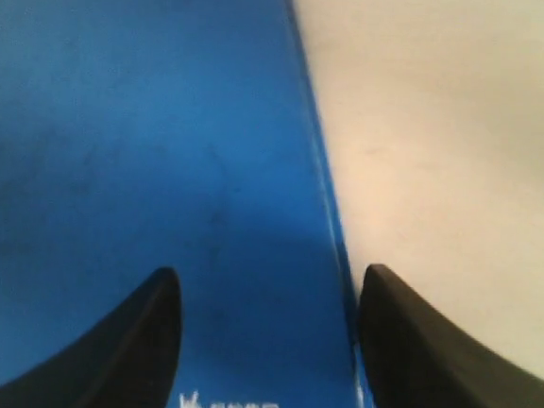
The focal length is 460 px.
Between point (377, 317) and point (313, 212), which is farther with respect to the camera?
point (313, 212)

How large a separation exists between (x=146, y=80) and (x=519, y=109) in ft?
0.375

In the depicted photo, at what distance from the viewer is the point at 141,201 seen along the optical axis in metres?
0.149

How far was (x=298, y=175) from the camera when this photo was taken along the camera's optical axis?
0.444ft

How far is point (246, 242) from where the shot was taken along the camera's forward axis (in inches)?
5.34

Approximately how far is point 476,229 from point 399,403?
0.161 feet

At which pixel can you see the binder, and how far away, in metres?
(141,140), 0.154 metres

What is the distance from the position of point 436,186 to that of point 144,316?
0.080 m

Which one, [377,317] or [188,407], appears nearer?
[377,317]

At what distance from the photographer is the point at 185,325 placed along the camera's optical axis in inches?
5.35

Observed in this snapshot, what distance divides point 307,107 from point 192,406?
90mm

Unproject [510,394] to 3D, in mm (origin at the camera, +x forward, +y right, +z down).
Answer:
(67, 33, 27)

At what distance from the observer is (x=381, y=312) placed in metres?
0.102

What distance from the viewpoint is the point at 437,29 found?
0.417ft

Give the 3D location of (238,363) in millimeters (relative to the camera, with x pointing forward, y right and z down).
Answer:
(129, -9, 43)

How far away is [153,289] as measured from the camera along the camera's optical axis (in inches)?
4.05

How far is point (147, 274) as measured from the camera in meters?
0.143
